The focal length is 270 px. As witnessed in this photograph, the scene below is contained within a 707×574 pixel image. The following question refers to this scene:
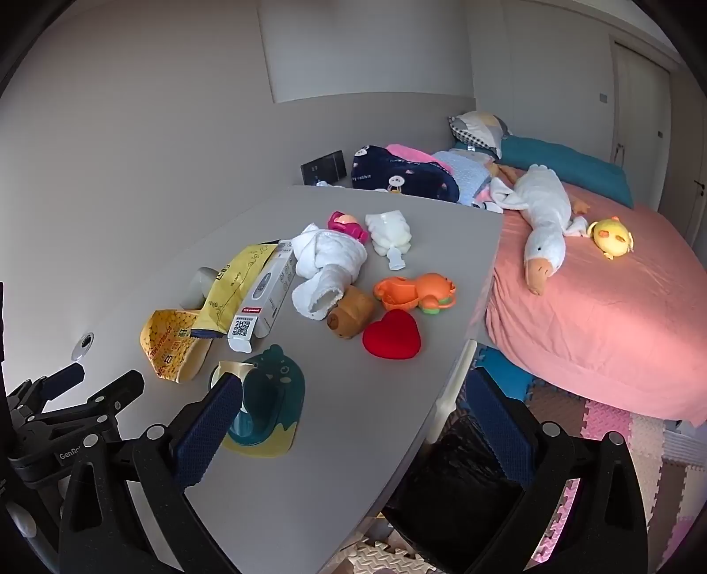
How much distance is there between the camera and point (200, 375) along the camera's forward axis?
22.6cm

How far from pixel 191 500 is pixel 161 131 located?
1.726 ft

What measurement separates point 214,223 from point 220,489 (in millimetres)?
492

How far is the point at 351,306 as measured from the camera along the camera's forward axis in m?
0.226

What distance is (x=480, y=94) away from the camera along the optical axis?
6.318ft

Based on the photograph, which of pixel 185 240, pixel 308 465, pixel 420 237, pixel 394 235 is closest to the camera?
pixel 308 465

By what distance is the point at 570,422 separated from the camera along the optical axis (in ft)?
2.305

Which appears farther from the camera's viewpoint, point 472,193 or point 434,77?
point 434,77

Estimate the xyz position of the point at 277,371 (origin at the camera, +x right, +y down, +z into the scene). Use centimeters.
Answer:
(-6.6, 6.4, 22.3)

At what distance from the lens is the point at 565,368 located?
0.734m

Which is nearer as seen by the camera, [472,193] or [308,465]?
[308,465]

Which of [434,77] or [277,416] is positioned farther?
[434,77]

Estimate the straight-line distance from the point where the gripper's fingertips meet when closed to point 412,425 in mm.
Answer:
82

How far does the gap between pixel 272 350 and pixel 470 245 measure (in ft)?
0.895

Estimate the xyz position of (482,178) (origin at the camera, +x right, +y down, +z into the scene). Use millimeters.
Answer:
(530, -489, 945)

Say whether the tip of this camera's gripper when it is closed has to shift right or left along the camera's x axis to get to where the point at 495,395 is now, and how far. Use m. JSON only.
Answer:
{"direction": "right", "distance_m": 0.048}

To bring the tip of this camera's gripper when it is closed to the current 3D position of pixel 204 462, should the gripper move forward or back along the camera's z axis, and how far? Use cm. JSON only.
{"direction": "back", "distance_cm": 6.2}

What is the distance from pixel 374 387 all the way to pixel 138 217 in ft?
1.539

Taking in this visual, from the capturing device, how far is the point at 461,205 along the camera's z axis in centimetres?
42.2

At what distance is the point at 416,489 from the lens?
2.123 ft

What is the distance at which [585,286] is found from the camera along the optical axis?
61.0cm

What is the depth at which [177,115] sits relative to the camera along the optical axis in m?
0.328

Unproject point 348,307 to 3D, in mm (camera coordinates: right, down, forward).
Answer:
(-4, 8, 227)

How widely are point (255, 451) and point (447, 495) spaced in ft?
2.429

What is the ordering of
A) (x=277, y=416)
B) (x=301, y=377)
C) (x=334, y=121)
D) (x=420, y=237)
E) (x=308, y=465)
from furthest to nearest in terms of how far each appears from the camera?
(x=334, y=121) > (x=420, y=237) > (x=301, y=377) > (x=277, y=416) > (x=308, y=465)

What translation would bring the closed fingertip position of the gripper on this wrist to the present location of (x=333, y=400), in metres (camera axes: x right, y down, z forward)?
(-0.016, 0.043, 0.068)

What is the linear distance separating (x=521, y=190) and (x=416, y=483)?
44.67 inches
